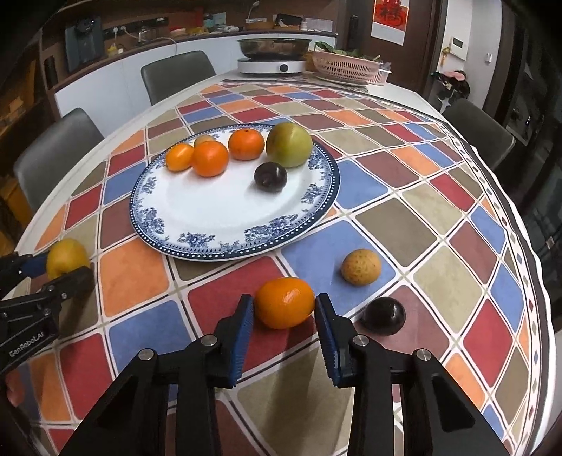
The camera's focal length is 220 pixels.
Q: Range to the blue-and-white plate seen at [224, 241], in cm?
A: Close to 15.4 cm.
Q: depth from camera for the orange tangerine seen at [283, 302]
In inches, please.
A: 4.4 in from the camera.
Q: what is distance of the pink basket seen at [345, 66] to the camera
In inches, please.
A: About 18.0 in from the camera.
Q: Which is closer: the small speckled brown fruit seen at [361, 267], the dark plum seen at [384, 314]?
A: Should be the dark plum.
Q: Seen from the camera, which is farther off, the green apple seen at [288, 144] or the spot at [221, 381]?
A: The green apple seen at [288, 144] is further away.
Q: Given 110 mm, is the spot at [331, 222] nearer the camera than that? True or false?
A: false
